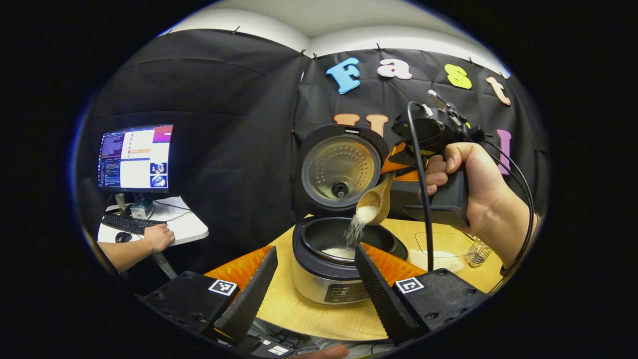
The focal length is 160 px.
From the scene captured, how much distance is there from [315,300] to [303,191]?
0.27 meters

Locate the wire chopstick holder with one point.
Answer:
(479,253)

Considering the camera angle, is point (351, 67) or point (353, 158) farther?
point (351, 67)

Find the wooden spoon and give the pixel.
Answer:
(375,203)

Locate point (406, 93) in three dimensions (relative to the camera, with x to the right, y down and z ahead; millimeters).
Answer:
(494, -538, 649)

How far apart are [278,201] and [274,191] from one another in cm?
8.1

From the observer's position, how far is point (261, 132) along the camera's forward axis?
32.83 inches

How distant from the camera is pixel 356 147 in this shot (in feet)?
1.11

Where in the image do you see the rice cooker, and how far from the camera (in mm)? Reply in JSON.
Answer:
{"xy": [333, 264], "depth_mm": 208}

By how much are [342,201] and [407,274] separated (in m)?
0.32

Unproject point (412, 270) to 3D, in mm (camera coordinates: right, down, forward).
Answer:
(68, 73, 81)

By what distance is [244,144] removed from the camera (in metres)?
0.79

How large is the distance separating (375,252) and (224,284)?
0.397 feet

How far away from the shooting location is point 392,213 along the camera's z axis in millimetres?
776

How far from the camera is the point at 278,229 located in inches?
39.27

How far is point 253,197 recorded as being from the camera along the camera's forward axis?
33.87 inches

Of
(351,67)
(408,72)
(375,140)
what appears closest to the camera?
(375,140)

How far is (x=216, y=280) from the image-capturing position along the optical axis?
0.203ft

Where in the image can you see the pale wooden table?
(309, 311)

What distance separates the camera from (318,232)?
34.3 centimetres

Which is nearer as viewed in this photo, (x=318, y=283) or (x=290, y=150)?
(x=318, y=283)
